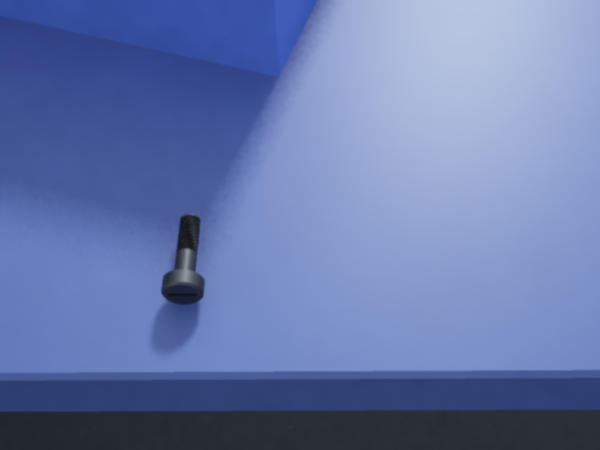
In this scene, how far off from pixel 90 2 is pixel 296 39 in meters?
0.095

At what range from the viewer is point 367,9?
0.393 meters

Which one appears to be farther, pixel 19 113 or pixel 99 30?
pixel 99 30

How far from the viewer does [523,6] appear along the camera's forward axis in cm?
39.2

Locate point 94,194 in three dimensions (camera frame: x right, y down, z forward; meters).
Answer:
(-0.083, -0.012, 0.329)

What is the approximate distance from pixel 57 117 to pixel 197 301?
0.386 feet

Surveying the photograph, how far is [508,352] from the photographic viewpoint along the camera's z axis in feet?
0.929

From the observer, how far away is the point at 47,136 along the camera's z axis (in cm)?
34.9

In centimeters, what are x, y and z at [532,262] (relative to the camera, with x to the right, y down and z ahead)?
(8.7, 1.4, 30.5)

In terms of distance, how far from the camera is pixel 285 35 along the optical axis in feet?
1.183

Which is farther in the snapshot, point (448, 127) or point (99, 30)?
point (99, 30)

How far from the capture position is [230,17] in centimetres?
34.9

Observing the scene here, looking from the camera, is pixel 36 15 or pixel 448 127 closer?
pixel 448 127

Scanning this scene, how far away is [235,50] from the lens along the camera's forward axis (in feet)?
1.191

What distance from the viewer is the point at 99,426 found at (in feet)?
3.768

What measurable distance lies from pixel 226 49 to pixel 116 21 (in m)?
0.054

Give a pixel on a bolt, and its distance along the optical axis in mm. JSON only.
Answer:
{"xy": [184, 275], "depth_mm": 287}

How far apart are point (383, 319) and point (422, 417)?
2.936 ft
